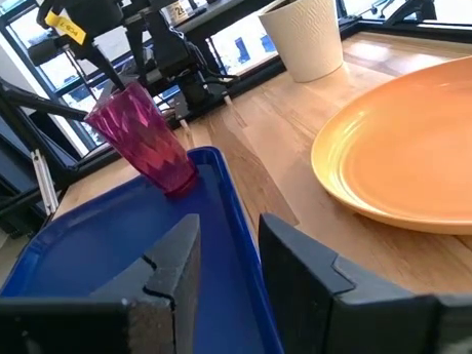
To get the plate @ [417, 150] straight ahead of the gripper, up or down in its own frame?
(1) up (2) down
2
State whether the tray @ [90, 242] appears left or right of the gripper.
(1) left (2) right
1
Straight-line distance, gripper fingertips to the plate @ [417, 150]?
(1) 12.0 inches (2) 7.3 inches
1
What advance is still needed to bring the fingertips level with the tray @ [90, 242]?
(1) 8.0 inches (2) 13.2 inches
2
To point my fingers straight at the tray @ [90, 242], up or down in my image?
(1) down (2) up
1
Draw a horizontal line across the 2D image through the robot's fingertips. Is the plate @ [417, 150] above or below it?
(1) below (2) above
2
